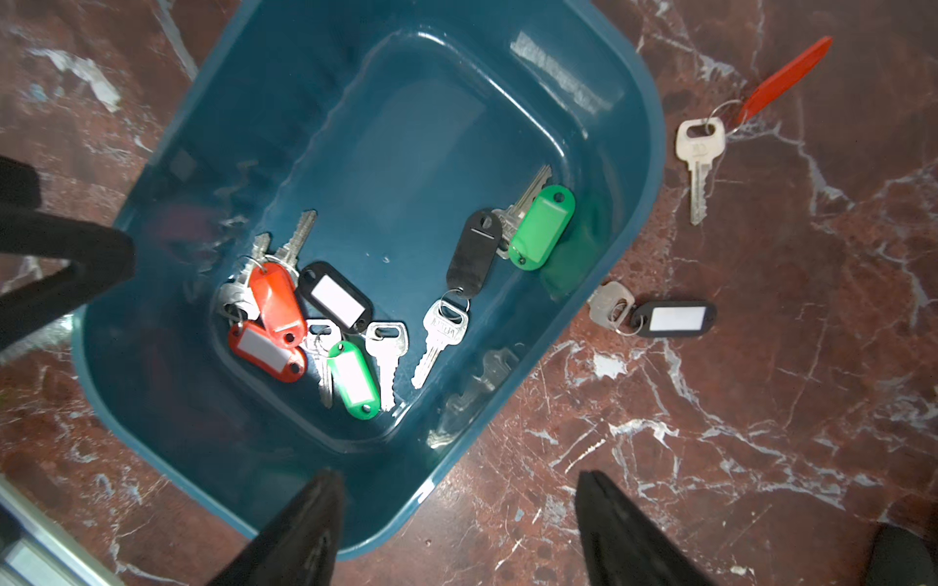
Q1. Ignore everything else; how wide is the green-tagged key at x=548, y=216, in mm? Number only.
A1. 22

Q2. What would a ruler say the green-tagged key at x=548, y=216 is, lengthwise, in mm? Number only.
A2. 49

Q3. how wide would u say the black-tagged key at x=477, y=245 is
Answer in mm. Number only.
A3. 22

